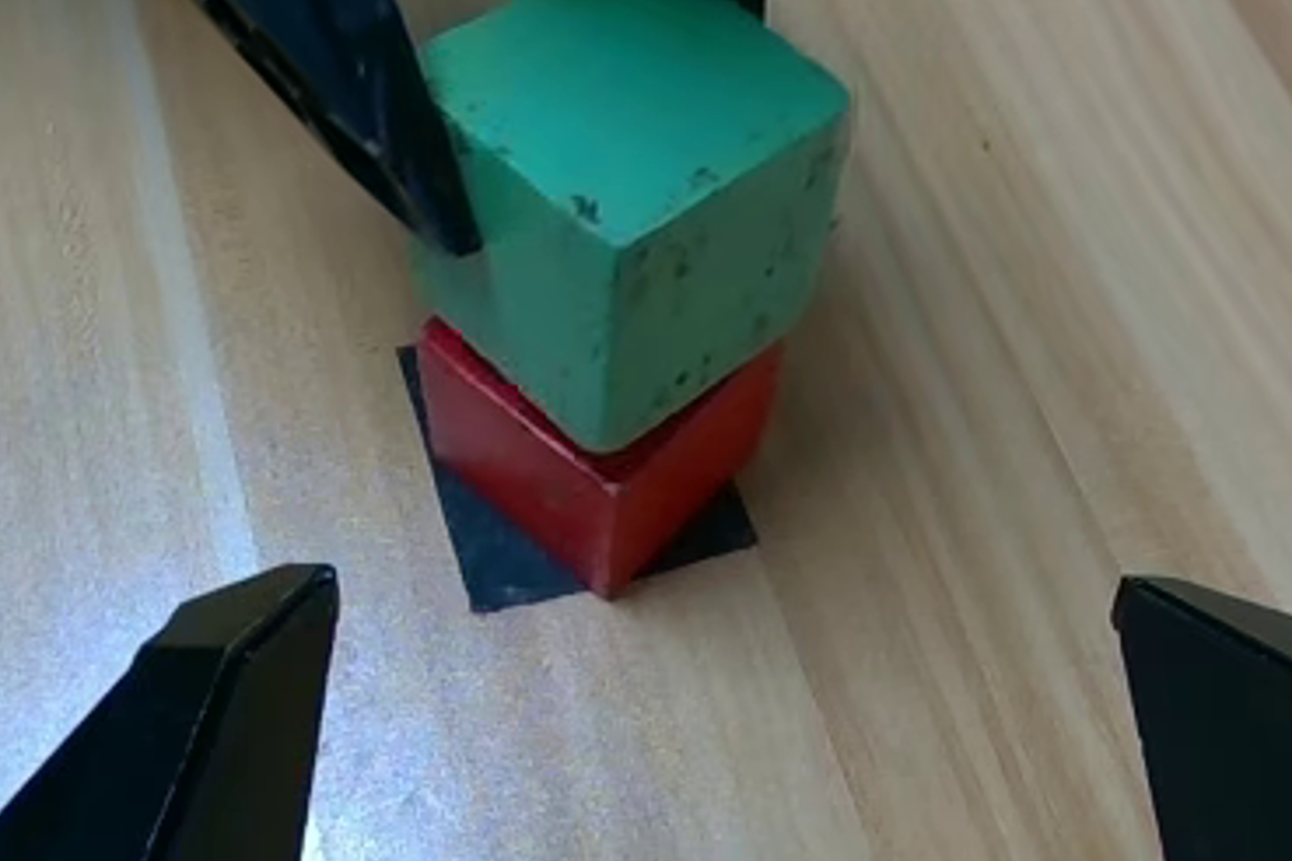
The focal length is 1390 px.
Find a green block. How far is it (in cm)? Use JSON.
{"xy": [649, 141], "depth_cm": 16.3}
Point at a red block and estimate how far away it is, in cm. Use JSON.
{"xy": [603, 516], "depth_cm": 20.3}
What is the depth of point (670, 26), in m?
0.176
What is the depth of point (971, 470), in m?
0.236
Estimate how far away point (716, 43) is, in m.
0.175
